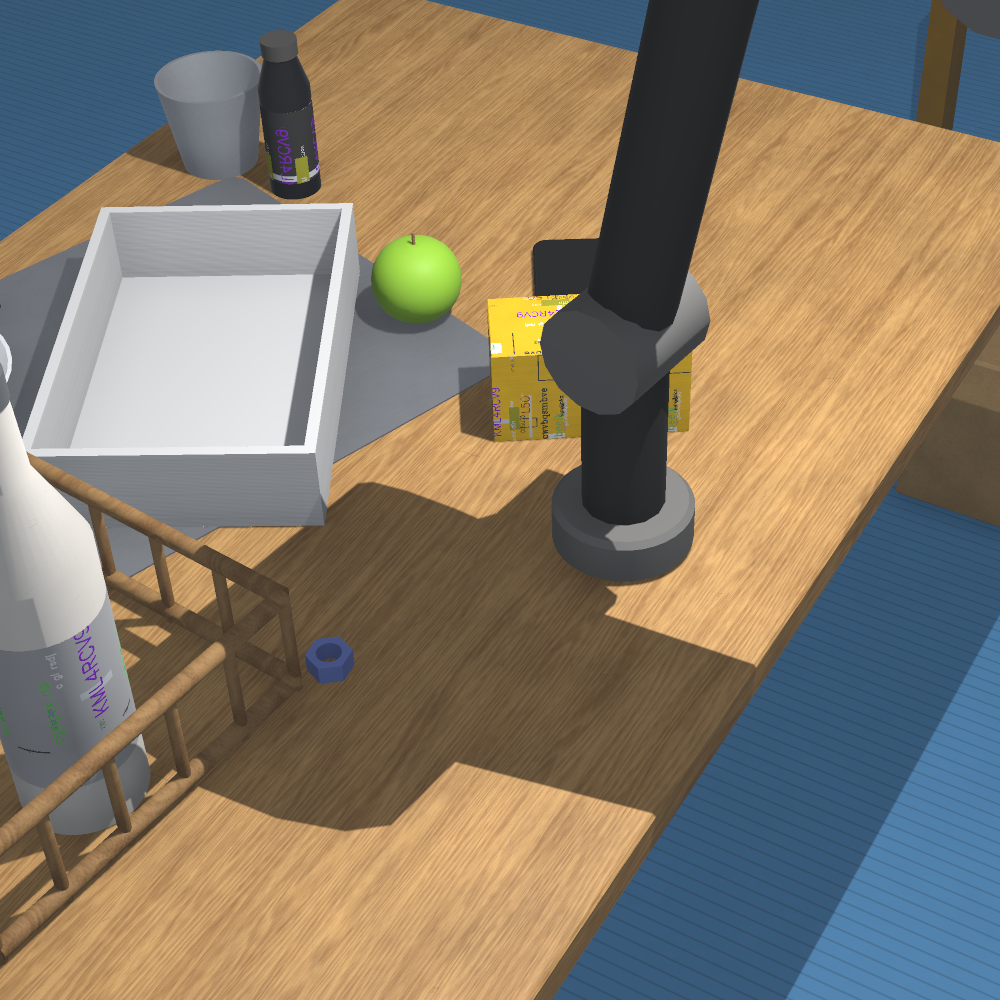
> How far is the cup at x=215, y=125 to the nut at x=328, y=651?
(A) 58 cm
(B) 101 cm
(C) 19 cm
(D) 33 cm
A
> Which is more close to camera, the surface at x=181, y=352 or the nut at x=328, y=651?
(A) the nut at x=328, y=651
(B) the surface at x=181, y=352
A
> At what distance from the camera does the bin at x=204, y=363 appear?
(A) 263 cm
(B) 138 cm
B
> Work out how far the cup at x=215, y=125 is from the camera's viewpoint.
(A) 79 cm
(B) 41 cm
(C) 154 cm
C
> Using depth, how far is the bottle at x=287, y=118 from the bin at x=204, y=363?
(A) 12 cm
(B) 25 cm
B
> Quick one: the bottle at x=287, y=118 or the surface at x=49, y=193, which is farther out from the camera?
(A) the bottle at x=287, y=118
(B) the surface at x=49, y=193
B
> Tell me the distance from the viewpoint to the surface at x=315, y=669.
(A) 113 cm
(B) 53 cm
A
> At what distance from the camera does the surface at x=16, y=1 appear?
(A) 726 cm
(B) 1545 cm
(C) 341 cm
C
